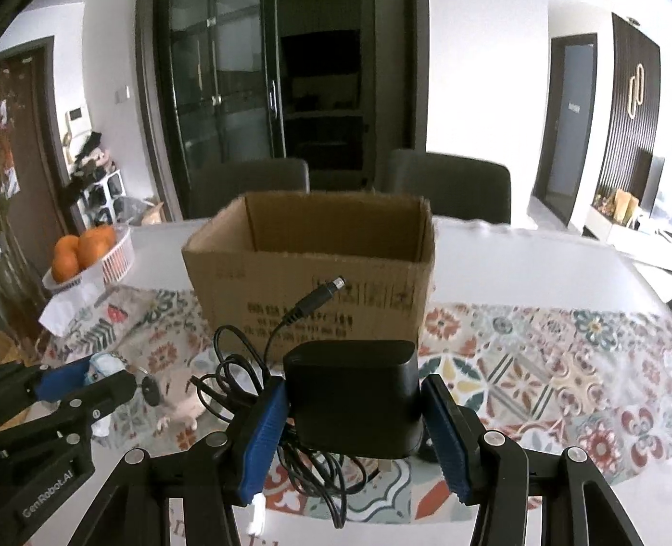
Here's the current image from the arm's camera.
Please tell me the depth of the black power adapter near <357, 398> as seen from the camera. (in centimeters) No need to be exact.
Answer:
10 centimeters
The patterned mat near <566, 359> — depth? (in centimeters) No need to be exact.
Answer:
29 centimeters
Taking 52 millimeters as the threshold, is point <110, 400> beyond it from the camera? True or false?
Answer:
true
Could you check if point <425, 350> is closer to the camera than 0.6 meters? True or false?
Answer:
true
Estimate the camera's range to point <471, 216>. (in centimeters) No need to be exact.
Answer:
76 centimeters
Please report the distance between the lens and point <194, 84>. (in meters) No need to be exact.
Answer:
1.31 meters
